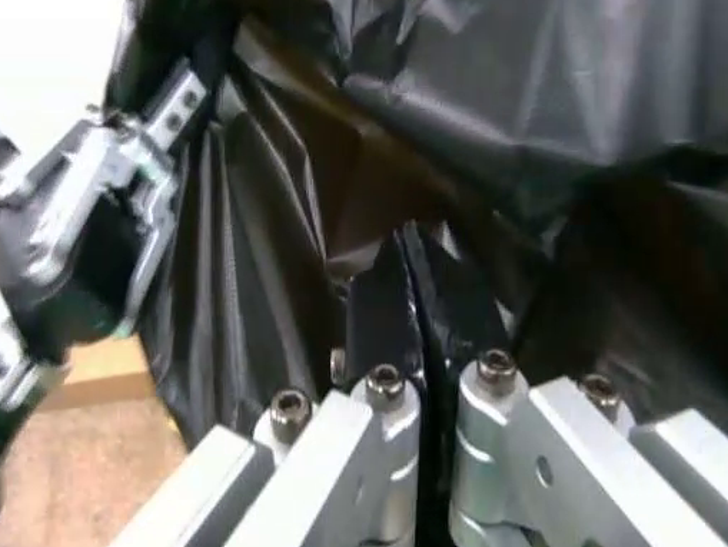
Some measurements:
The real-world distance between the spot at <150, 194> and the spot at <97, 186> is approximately 19 millimetres.
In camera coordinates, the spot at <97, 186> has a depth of 168 millimetres.
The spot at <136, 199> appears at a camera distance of 178 millimetres.
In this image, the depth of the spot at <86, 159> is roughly 169 millimetres.
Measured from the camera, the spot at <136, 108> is 187 millimetres away.
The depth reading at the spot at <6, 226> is 166 millimetres.
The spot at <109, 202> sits 173 millimetres from the camera.
